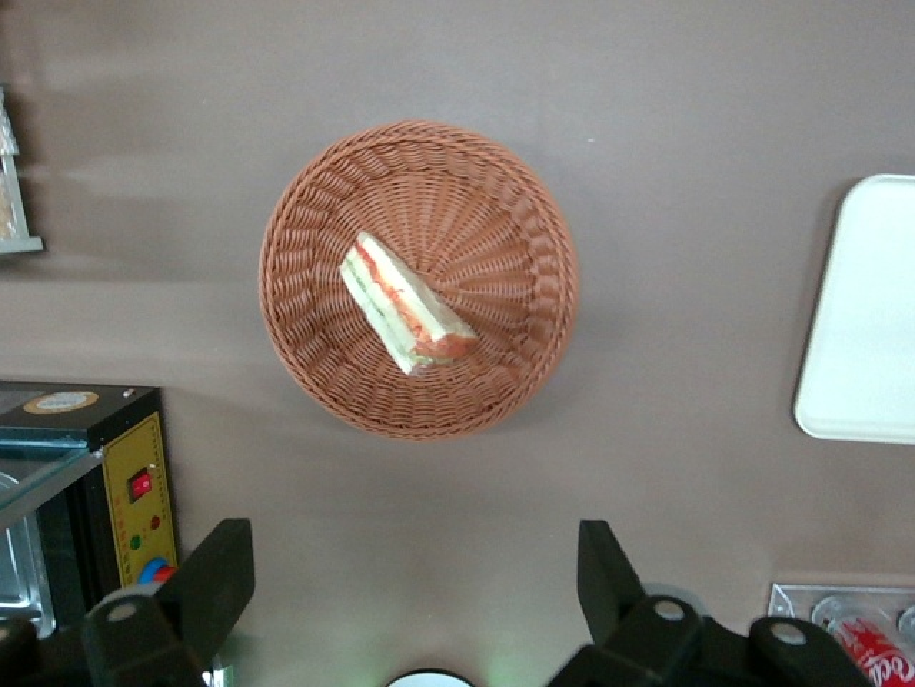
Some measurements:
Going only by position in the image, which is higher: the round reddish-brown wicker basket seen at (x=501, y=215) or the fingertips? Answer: the round reddish-brown wicker basket seen at (x=501, y=215)
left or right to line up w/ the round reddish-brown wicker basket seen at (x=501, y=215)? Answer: right
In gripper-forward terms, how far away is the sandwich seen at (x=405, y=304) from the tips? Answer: 31.6 centimeters
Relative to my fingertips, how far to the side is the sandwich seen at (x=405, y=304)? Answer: 3.3 centimeters left
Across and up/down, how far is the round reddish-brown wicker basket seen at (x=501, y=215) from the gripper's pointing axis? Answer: 5.2 centimeters right, 11.9 centimeters up
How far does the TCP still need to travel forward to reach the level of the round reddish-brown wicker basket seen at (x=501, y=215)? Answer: 39.1 centimeters
